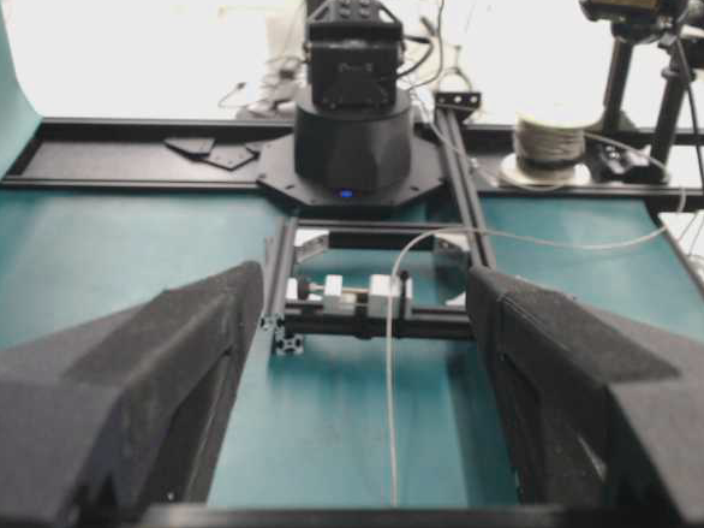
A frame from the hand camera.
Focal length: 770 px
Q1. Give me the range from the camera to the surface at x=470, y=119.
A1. 37.9 inches

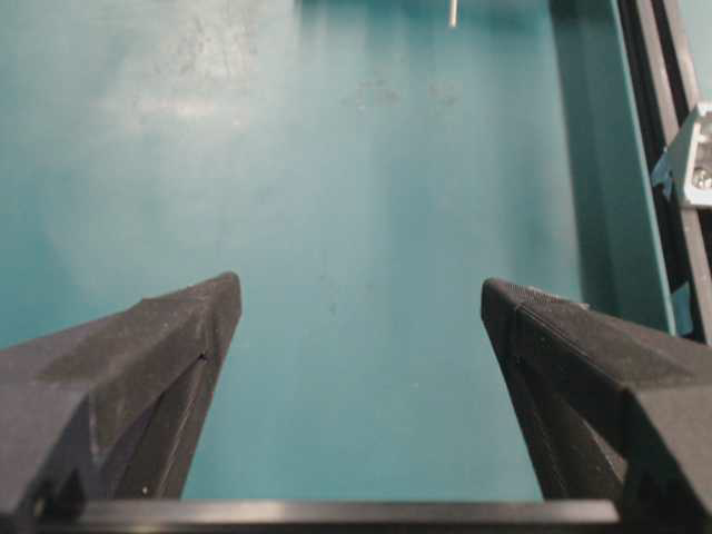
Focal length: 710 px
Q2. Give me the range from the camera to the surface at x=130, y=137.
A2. 12.8 inches

